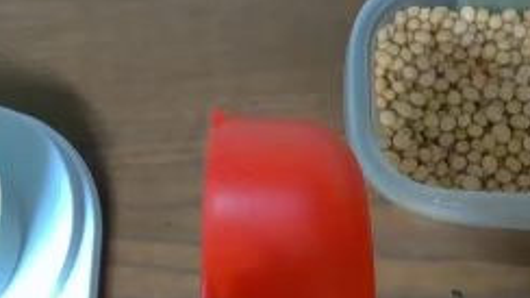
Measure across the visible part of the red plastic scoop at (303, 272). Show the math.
Actual size ≈ 2.8 cm
Edge pixels: (203, 269), (372, 275)
Size in pixels = √((372 − 203)² + (275 − 269)²) = 169 px
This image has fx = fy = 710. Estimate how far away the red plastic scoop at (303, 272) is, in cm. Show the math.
Distance from the camera = focal length × actual size ÷ size in pixels = 710 × 2.8 ÷ 169 = 11.8 cm
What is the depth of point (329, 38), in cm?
40.0
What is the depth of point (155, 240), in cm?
38.0
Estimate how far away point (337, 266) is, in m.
0.111
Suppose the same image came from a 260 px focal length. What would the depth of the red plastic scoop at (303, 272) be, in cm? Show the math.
Distance from the camera = focal length × actual size ÷ size in pixels = 260 × 2.8 ÷ 169 = 4.3 cm
